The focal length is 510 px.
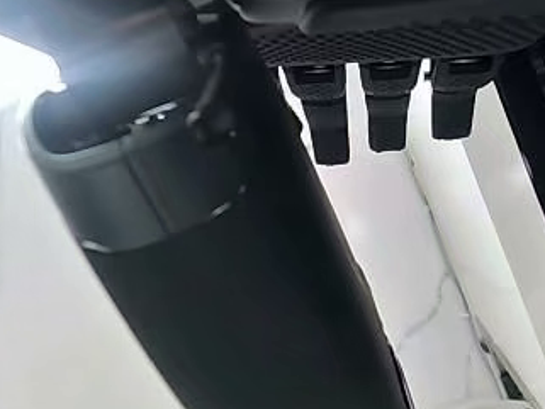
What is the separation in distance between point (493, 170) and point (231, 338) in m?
0.361

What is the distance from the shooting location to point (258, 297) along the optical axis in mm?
72

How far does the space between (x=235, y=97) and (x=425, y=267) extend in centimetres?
89.9

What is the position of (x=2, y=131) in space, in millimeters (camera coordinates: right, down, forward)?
(-537, -148, 1079)

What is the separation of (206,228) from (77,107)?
0.021 metres

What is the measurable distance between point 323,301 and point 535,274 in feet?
1.213

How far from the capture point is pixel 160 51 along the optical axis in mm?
61

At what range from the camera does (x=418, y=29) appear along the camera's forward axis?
7.9 cm

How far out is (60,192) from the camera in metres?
0.067

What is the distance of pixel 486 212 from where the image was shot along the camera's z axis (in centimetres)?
39.1

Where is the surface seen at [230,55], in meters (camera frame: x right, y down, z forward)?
(-0.005, -0.019, 0.064)

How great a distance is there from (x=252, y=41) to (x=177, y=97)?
0.013 meters

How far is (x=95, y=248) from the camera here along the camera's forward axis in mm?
70

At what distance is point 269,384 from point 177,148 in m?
0.039

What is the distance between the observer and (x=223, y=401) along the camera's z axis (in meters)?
0.079

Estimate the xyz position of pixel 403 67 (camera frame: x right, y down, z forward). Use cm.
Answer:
(3.3, -3.4, 12.4)

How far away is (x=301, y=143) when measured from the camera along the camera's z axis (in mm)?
74

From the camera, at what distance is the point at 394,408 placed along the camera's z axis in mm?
88
